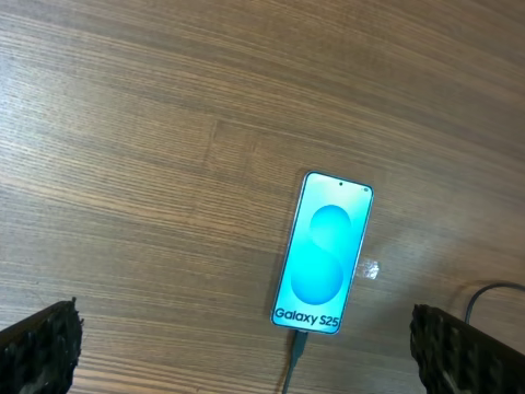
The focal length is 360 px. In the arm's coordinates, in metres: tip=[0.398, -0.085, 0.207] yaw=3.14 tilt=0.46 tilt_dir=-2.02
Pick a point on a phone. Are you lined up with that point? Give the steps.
Phone: pixel (326, 252)
Spot straight below the gripper: (199, 225)
Gap right in the picture ≈ 0.117 m
Gap up in the picture ≈ -0.027 m
Picture right, in the arm's axes = (cos(yaw), sin(yaw)) = (cos(3.14), sin(3.14)) = (-1.000, 0.002)
Picture up, in the arm's axes = (-sin(yaw), cos(yaw)) = (-0.002, -1.000)
Move = gap right × picture right + gap up × picture up = 0.117 × (-1.000, 0.002) + (-0.027) × (-0.002, -1.000) = (-0.117, 0.027) m
Target = tip + move = (0.398, -0.085) + (-0.117, 0.027) = (0.281, -0.058) m
Length of the move = √((-0.117)² + 0.027²) = 0.120 m
Lined up (within 0.02 m)? 0.120 ≥ 0.02, so no
